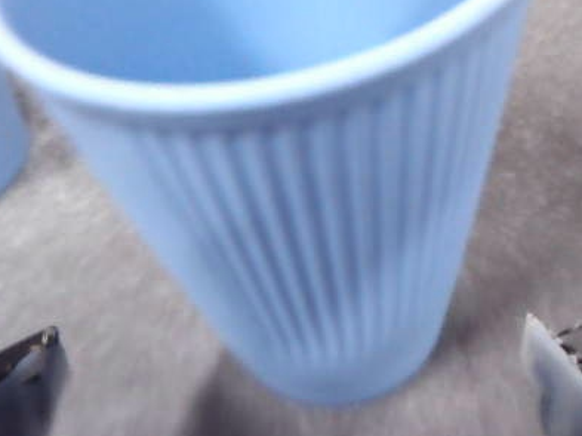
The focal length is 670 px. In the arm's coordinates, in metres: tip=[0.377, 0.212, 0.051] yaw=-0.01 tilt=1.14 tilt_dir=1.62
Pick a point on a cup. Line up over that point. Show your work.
Cup: pixel (307, 205)
Going straight down, the gripper lands at: (301, 347)
Offset right in the picture: about 0.006 m
Offset up in the picture: about -0.010 m, ignoring height (the point only appears above the landing spot because of the viewpoint)
Picture right, in the arm's axes = (cos(yaw), sin(yaw)) = (cos(-0.01), sin(-0.01)) = (1.000, -0.010)
Picture up, in the arm's axes = (-sin(yaw), cos(yaw)) = (0.010, 1.000)
Move = offset right * picture right + offset up * picture up = 0.006 * (1.000, -0.010) + (-0.010) * (0.010, 1.000) = (0.006, -0.010) m
Goal = tip + move = (0.377, 0.212) + (0.006, -0.010) = (0.383, 0.202) m
Length of the move = sqrt(0.006^2 + (-0.010)^2) = 0.012 m
Lined up to begin with (within 0.02 m)? 0.012 < 0.02, so yes
